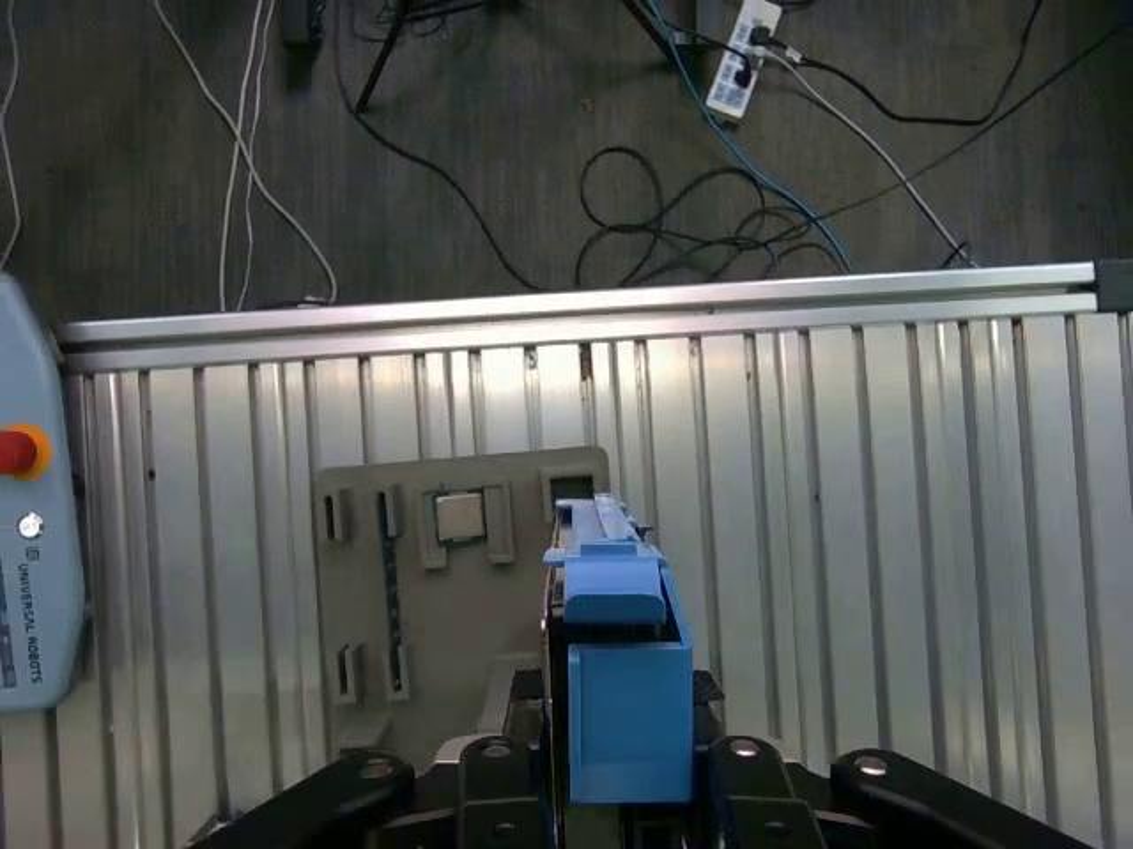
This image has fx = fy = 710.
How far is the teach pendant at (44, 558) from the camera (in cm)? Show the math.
Physical span ≈ 25.3 cm
Endpoints: (44, 331), (44, 708)
Span in pixels = 708 − 331 = 377 px
Depth = focal length × physical span ÷ span in pixels = 710 × 25.3 ÷ 377 = 47.6 cm
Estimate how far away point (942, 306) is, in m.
0.513
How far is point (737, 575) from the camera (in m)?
0.509
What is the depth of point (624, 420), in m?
0.511
